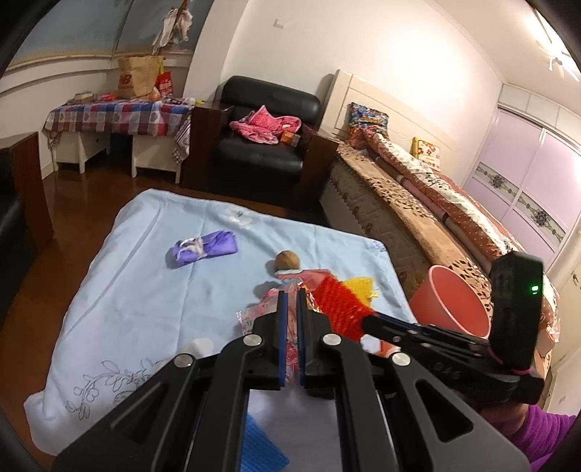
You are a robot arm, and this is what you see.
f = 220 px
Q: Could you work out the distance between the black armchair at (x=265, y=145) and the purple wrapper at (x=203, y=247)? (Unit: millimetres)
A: 1166
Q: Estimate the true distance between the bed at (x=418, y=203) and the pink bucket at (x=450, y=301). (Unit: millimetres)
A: 559
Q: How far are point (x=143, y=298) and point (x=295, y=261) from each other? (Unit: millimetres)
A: 216
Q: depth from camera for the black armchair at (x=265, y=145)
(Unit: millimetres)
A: 1300
